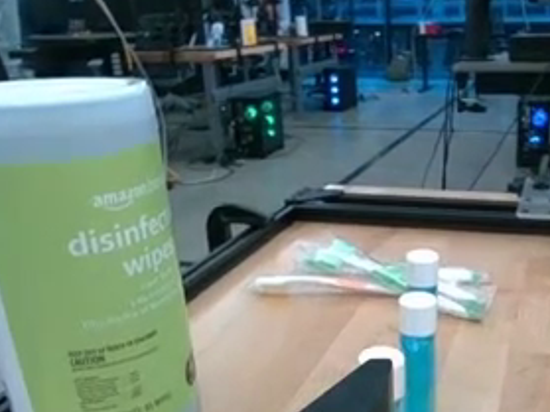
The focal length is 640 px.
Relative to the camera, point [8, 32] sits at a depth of 4.06 metres.
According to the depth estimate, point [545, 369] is 0.45 metres from the camera.
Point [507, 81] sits 1.34 metres from the camera.
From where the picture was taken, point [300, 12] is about 5.85 metres away.
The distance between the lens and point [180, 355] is 0.42 metres.
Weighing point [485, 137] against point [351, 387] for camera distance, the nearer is point [351, 387].
